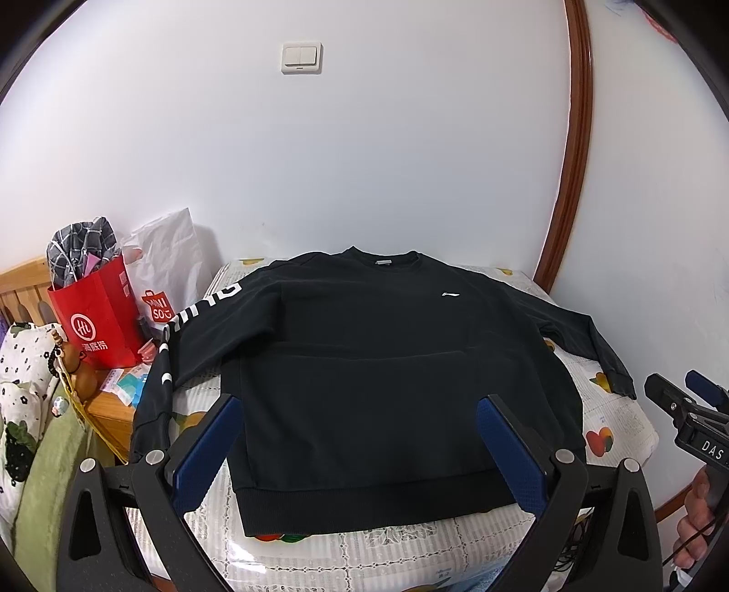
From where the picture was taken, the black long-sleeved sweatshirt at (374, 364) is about 41.5 centimeters away.
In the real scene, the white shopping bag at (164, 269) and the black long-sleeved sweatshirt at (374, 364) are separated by 52.8 centimeters, point to point.
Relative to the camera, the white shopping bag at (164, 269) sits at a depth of 53.7 centimeters.
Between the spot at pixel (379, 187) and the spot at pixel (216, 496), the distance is 69.3 centimeters.
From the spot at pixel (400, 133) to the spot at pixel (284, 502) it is 73.6 centimeters.
